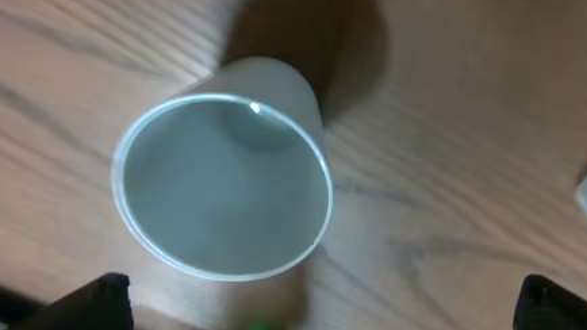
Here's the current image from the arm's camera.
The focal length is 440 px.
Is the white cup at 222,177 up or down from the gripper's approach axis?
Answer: down
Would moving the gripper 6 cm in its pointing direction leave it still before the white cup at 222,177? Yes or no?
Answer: Yes.
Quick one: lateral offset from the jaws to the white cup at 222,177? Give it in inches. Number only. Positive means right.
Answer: -1.8
